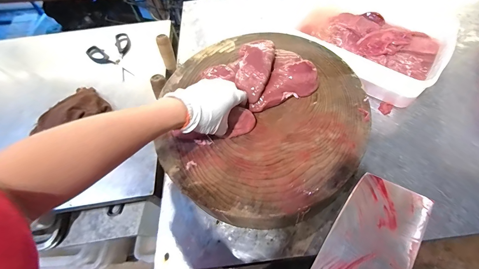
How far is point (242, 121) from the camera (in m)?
0.44
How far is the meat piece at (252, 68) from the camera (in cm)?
49.1
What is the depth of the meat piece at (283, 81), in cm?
49.3
